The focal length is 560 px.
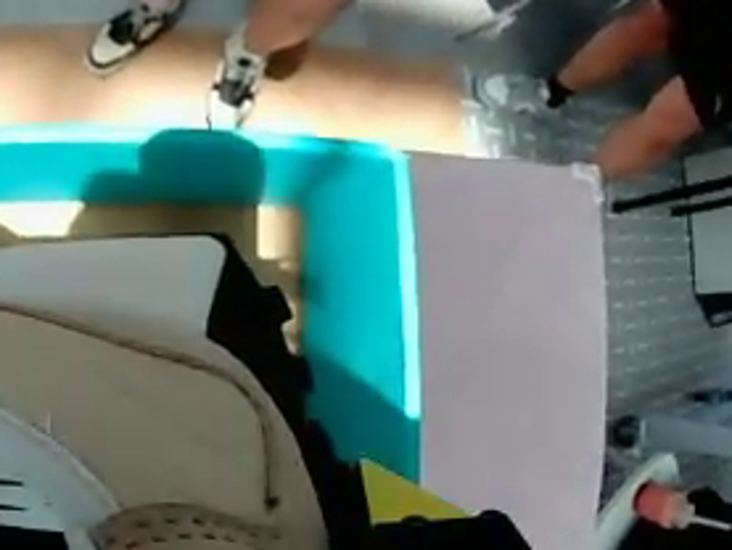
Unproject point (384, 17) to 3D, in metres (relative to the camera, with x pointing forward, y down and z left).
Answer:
(1.362, -0.678, -0.060)

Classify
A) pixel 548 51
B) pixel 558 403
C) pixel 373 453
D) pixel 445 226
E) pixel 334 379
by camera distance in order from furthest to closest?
pixel 548 51
pixel 558 403
pixel 445 226
pixel 334 379
pixel 373 453

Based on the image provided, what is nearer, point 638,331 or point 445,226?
point 445,226

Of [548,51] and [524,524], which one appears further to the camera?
[548,51]

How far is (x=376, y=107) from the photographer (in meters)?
1.313

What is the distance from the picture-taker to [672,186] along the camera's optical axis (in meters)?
1.909

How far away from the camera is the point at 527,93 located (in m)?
1.496

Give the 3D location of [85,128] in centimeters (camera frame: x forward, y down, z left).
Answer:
(20.2, -6.0, 11.4)

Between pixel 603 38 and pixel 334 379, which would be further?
pixel 603 38

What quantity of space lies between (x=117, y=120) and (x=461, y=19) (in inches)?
39.67

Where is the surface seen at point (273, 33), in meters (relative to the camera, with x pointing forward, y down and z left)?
(0.901, -0.424, 0.156)

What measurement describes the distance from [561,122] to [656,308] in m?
0.733

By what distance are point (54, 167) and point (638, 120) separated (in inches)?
49.82

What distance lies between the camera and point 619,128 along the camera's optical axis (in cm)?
126.8

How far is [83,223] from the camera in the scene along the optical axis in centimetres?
32.0

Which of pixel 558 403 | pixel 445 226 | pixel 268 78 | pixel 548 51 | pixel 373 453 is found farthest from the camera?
pixel 548 51

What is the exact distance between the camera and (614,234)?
5.515 feet

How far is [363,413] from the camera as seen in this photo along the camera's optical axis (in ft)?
0.979

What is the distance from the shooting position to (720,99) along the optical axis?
891mm

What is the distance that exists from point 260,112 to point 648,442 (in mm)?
1455

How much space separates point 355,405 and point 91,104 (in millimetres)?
991

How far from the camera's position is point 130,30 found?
0.994m

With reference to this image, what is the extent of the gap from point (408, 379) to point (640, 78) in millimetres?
2052
